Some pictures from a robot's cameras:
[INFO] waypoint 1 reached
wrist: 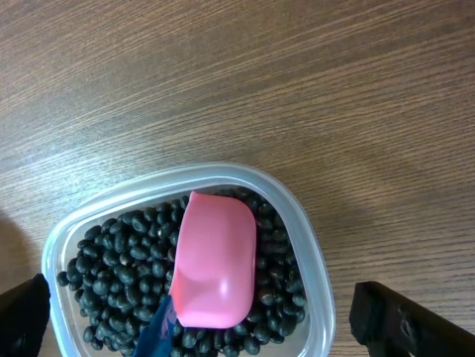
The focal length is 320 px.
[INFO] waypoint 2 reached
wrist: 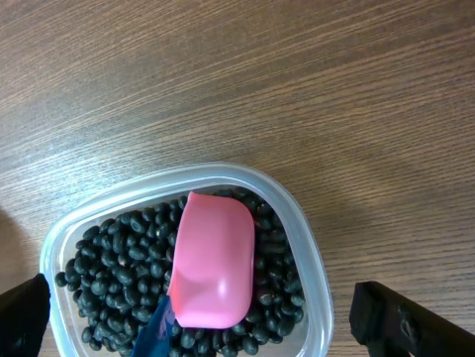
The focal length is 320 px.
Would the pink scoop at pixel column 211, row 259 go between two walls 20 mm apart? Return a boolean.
False
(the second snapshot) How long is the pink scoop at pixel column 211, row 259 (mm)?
66
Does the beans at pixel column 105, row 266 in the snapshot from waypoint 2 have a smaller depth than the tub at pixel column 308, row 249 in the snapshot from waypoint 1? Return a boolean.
False
